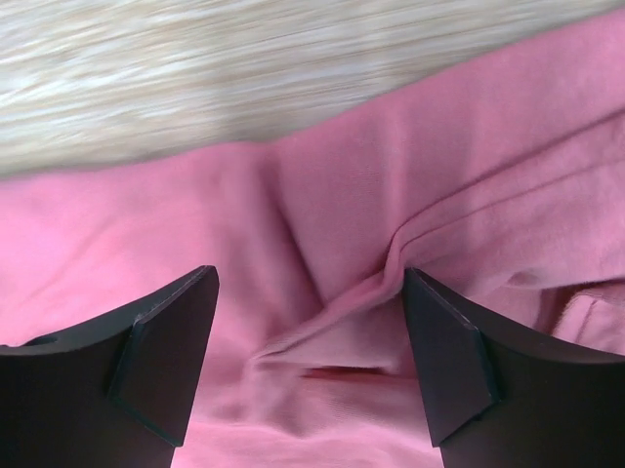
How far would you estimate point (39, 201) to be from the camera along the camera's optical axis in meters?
0.179

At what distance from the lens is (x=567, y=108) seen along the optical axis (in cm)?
11.9

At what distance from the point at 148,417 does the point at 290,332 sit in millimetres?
78

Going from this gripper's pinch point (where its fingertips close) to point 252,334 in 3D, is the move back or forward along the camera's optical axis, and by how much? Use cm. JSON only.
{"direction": "forward", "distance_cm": 2.3}

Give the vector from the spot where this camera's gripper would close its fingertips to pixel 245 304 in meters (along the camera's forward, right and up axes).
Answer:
(0.019, -0.027, -0.013)

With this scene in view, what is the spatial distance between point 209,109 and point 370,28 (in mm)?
67

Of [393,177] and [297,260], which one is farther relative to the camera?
[297,260]

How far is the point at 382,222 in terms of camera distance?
0.143 metres

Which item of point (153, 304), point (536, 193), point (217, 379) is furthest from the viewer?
point (217, 379)

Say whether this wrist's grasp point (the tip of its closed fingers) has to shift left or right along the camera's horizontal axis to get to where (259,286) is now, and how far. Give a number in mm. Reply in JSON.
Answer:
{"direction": "left", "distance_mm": 21}

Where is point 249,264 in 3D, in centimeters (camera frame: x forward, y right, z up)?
(16.2, -2.7, -1.3)

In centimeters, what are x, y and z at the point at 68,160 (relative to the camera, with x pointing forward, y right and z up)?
(16.9, -11.0, 3.3)

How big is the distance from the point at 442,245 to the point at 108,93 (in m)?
0.146

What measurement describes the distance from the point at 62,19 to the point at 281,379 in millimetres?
177

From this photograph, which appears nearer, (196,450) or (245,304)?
(245,304)

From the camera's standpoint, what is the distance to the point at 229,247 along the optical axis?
162mm

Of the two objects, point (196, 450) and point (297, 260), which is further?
point (196, 450)

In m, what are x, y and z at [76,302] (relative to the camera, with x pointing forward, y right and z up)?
(0.192, -0.120, -0.035)

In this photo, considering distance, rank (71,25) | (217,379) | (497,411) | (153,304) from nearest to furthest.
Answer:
(497,411) < (153,304) < (71,25) < (217,379)

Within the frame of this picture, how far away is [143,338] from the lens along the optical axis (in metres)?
0.088

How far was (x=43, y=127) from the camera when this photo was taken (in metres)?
0.167

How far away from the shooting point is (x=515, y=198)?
129 mm

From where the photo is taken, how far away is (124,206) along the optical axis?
16.8 centimetres

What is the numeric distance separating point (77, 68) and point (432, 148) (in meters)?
0.146

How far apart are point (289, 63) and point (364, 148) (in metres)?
0.041

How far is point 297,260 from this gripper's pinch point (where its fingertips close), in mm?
12

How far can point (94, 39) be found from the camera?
151 millimetres
